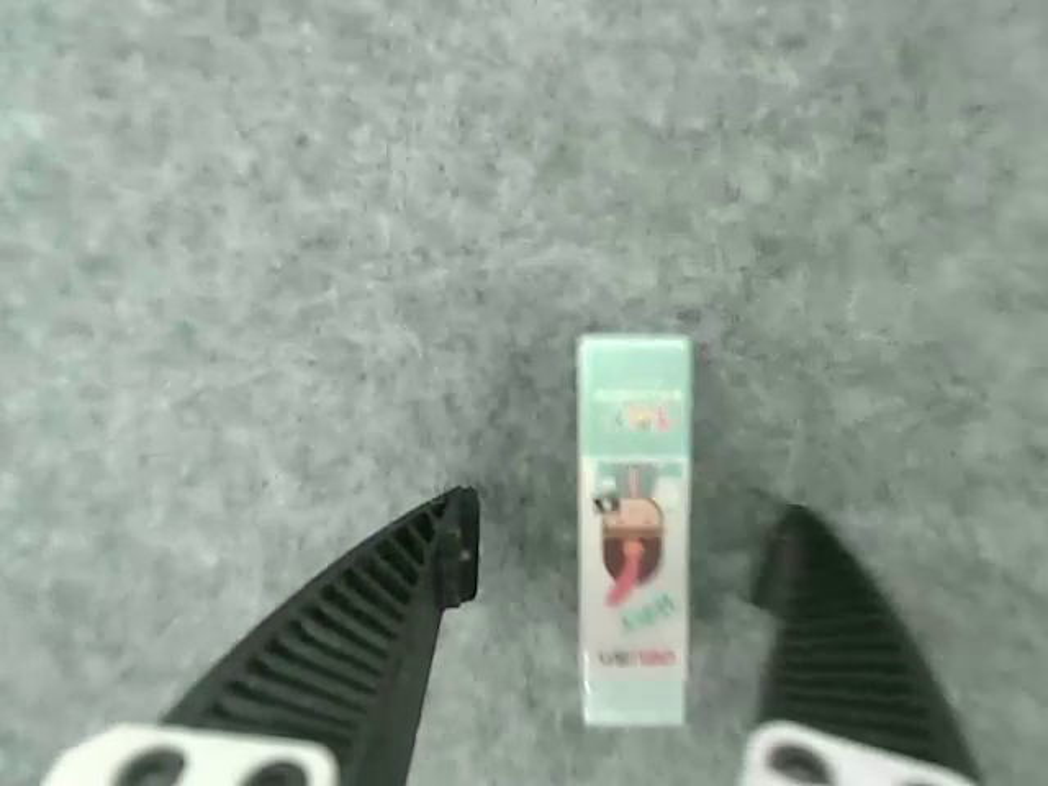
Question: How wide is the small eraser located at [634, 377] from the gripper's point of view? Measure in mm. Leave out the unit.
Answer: 17

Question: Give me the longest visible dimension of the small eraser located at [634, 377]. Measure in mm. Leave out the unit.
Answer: 63

